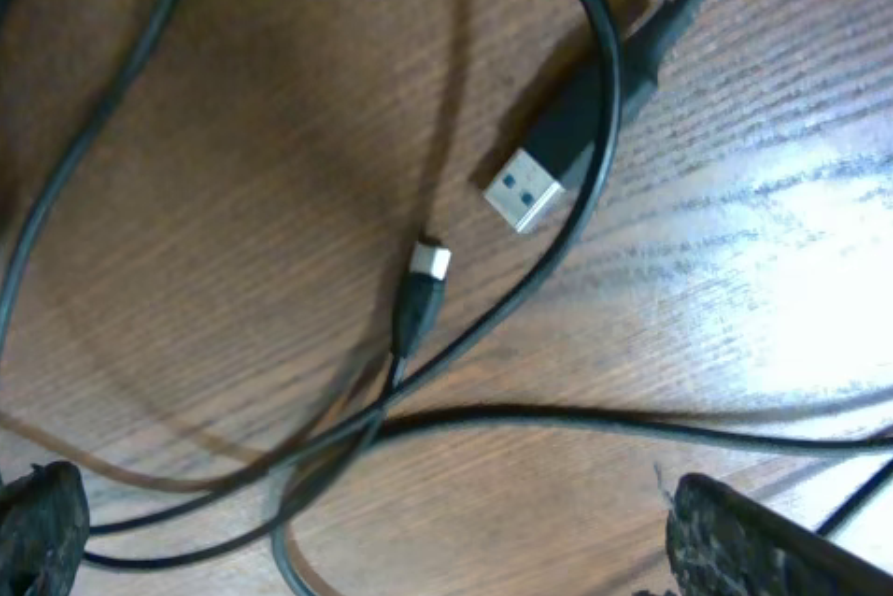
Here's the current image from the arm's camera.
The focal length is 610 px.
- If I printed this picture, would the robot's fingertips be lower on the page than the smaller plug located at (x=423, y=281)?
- Yes.
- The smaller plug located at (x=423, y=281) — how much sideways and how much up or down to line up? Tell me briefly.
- Just 0.009 m to the right and 0.012 m up.
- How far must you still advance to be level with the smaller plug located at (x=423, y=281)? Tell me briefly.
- 0.056 m in the pointing direction.
